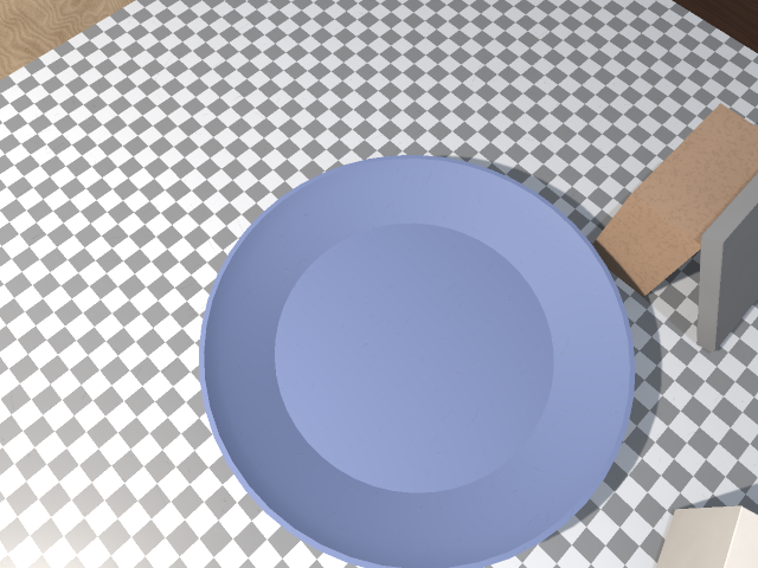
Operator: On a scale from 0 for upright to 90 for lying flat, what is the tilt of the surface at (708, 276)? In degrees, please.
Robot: 0
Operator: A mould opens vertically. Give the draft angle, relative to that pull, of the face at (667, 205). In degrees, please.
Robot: 90
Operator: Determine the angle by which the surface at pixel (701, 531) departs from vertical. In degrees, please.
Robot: 0
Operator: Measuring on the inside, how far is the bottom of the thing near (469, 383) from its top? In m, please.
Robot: 0.025
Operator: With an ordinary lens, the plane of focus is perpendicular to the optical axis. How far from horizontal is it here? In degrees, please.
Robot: 23
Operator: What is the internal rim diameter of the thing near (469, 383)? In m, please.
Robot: 0.273
